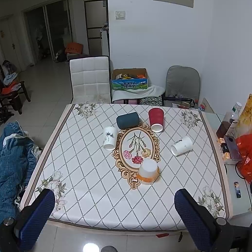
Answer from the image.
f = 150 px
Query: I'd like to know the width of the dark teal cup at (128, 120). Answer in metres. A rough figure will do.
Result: About 0.07 m.
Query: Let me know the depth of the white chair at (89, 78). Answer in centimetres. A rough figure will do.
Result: It's 137 cm away.
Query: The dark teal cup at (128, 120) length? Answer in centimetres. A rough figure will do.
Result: Probably 12 cm.
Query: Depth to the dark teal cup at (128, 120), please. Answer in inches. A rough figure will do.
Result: Roughly 28 in from the viewpoint.
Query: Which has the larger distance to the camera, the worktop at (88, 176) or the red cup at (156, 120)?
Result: Looks like the red cup.
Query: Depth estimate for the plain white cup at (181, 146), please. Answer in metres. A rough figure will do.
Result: It's 0.60 m away.
